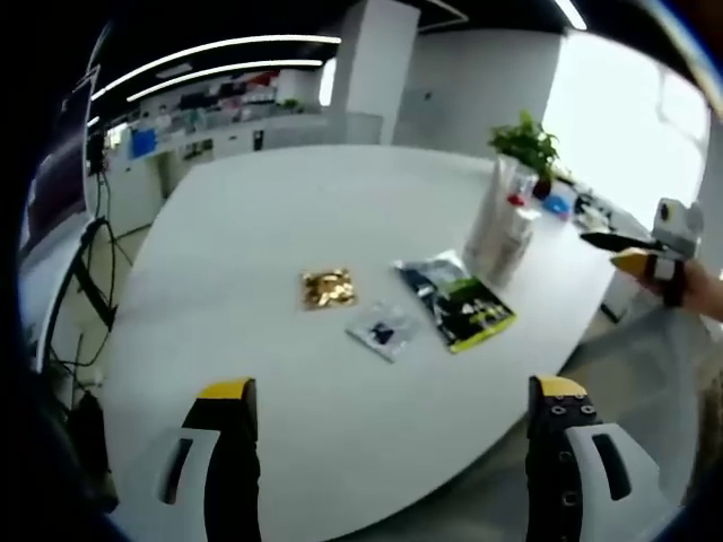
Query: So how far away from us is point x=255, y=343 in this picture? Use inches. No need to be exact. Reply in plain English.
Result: Along the camera's viewing axis, point x=255, y=343 is 9 inches out.
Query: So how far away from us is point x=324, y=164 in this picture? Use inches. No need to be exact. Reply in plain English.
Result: Along the camera's viewing axis, point x=324, y=164 is 28 inches out.
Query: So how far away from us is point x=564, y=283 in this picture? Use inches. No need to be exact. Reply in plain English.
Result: Along the camera's viewing axis, point x=564, y=283 is 16 inches out.
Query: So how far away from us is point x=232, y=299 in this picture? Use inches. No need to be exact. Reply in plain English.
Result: Along the camera's viewing axis, point x=232, y=299 is 10 inches out.
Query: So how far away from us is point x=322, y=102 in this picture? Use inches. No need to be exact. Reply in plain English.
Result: Along the camera's viewing axis, point x=322, y=102 is 143 inches out.
